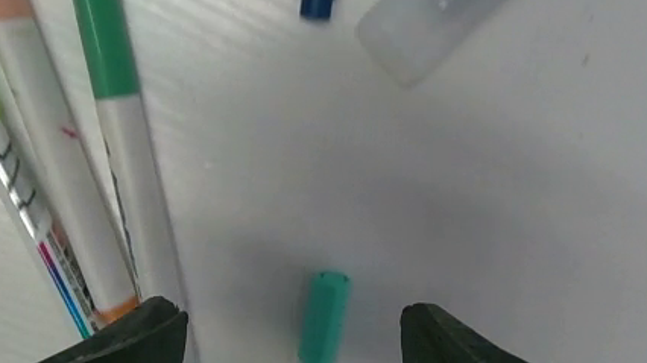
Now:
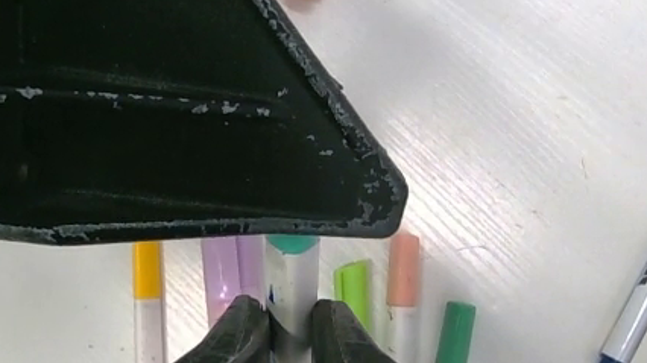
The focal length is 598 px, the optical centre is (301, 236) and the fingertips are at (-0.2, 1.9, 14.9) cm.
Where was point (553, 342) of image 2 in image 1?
[239, 2]
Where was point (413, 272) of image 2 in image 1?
out of view
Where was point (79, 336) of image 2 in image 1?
out of view
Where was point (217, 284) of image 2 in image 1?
out of view
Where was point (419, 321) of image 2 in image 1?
[45, 36]
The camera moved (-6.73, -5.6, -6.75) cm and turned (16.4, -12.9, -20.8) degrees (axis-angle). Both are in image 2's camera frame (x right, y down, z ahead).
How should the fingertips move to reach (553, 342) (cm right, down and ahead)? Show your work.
Same point in image 1: (239, 2)
Lens distortion: small
Corrected for the turn = (239, 2) rotated by (-16.4, 12.9, 20.8) degrees = (425, 197)
Disparity in y = 197 - 342 = -145 px
Pixels from centre = 197 - 236 = -39 px
Depth = (focal length × move down - pixels from centre × move ahead) / disparity = (598 × (-5.6) - (-39) × (-6.75)) / (-145) = (-3348.8 - 263.25) / (-145) = -3612.05 / (-145) = 24.9 cm
Right of the camera = (x - centre x) × depth / focal length = (553 - 301) × 24.9 / 598 = 10.5 cm
Down from the camera = (y - centre y) × depth / focal length = (342 - 236) × 24.9 / 598 = 4.4 cm
From the fingertips = (right, down, depth) - fingertips = (10.5, 4.4, 24.9) - (-0.2, 1.9, 14.9) = (10.7, 2.5, 10.0) cm
Between the fingers? no
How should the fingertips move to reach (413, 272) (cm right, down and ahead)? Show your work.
Same point in image 1: out of view, so can't triangulate
Depth by eye ≈ 25.2 cm
Right of the camera = (x - centre x) × depth / focal length = (413 - 301) × 25.2 / 598 = 4.7 cm
Down from the camera = (y - centre y) × depth / focal length = (272 - 236) × 25.2 / 598 = 1.5 cm
From the fingertips = (right, down, depth) - fingertips = (4.7, 1.5, 25.2) - (-0.2, 1.9, 14.9) = (4.9, -0.4, 10.3) cm
Between the fingers? no
